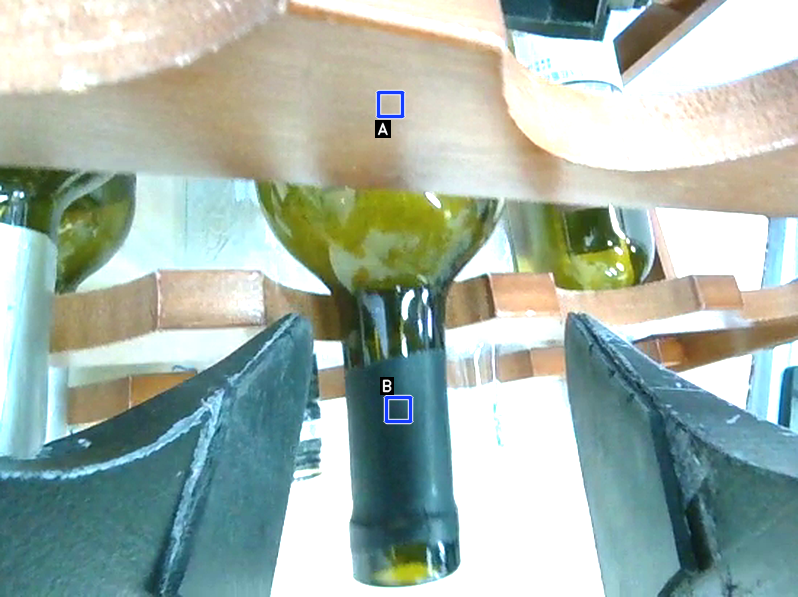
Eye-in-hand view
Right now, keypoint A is 79 mm from the gripper tips.
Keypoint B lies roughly 21 mm from the fingertips.
